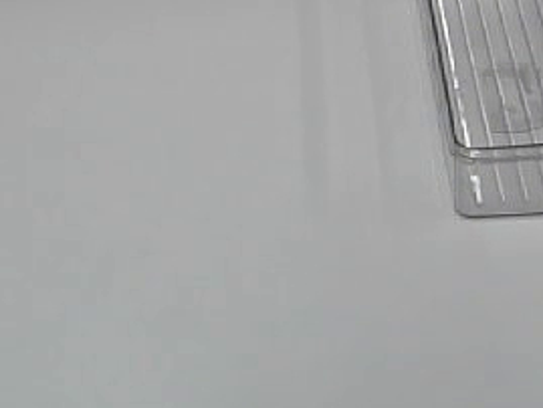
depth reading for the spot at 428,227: 0.46 meters
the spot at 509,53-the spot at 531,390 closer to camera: the spot at 531,390
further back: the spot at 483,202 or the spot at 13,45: the spot at 13,45
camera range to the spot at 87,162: 0.50 meters
